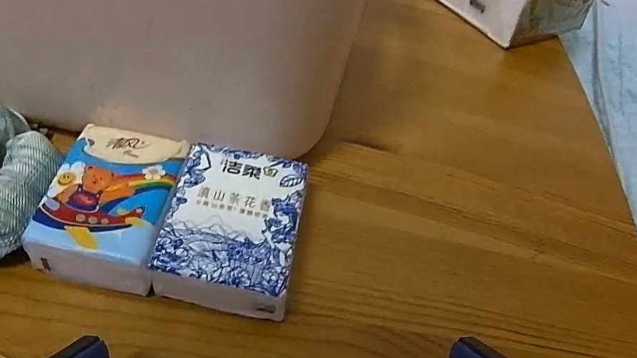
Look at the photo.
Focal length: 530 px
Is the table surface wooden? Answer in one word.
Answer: Yes
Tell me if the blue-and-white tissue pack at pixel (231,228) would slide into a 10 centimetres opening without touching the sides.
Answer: Yes.
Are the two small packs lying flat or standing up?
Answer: They are lying flat.
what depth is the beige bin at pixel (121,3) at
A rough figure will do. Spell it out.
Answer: Seventeen centimetres.
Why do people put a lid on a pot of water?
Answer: A lid traps heat so the water boils faster.
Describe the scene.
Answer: Two small tissue packs lie side by side on a wooden surface, one with a cartoon bear and the other with a blue-and-white pattern. A large pale container stands behind them, with striped fabric at the left edge. Part of a white box and some light blue material show at the upper right.
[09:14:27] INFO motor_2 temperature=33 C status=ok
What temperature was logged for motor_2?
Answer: 33 °C
